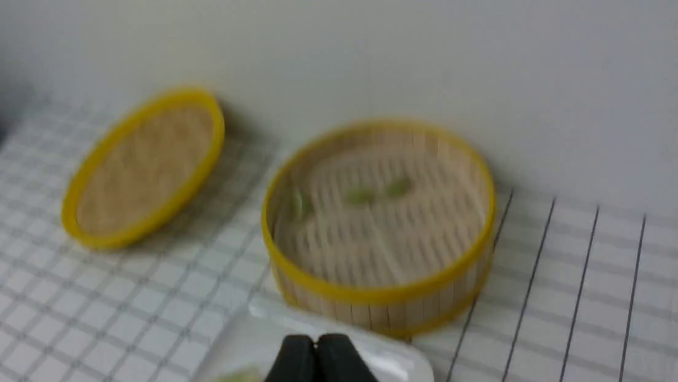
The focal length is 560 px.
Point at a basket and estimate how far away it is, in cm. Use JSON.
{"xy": [383, 296], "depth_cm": 53.9}
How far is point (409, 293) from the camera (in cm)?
53.8
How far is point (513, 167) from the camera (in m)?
0.67
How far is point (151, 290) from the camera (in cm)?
69.0
